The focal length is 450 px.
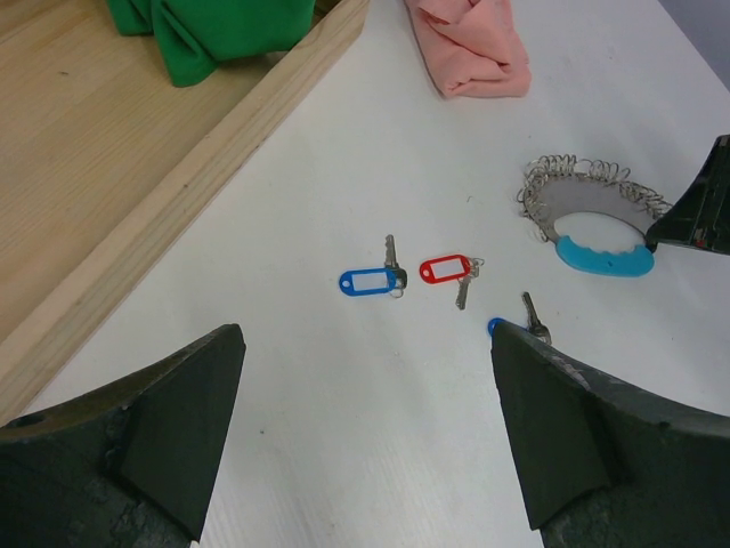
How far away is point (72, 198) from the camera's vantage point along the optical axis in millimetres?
332

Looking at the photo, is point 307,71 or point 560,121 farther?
point 560,121

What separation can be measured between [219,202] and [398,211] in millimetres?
156

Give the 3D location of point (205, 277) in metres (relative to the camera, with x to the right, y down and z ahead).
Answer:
(-0.127, 0.004, 0.341)

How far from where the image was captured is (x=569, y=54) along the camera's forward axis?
1.872ft

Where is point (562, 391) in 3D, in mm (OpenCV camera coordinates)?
(40, 25, 93)

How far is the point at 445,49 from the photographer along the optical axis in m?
0.470

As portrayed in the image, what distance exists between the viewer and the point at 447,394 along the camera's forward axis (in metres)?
0.355

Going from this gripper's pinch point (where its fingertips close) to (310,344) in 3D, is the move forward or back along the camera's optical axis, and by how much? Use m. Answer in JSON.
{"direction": "forward", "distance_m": 0.193}

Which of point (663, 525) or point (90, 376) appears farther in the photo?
point (90, 376)

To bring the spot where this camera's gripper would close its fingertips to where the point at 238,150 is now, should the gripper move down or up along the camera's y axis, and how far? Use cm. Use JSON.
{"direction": "up", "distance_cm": 11.9}

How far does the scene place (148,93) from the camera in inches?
15.13

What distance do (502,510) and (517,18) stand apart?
0.569 meters

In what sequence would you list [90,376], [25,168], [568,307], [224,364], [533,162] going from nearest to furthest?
1. [224,364]
2. [90,376]
3. [25,168]
4. [568,307]
5. [533,162]

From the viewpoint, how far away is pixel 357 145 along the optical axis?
0.426 m

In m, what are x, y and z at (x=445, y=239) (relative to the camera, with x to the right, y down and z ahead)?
(0.068, -0.031, 0.411)

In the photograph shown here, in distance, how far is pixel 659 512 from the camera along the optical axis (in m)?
0.064

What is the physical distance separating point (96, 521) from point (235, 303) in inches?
10.88

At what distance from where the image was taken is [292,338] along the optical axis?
34.0 centimetres

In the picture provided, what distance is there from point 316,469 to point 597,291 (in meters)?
0.311

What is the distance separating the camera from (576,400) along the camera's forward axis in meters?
0.087

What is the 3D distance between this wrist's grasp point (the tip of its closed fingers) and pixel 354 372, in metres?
0.202

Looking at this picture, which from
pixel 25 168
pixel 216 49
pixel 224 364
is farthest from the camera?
pixel 216 49

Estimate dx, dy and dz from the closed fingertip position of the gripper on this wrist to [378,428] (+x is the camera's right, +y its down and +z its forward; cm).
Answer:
(0.7, 9.6, 18.2)

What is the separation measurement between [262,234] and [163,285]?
0.085 meters

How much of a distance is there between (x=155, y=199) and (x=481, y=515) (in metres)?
0.324

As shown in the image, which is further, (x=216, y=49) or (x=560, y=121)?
(x=560, y=121)
